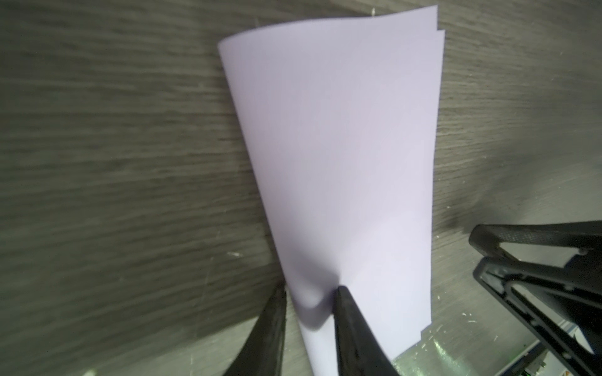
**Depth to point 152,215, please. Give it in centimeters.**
~6.6cm

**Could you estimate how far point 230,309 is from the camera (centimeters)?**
~8.8cm

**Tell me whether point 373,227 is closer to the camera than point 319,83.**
no

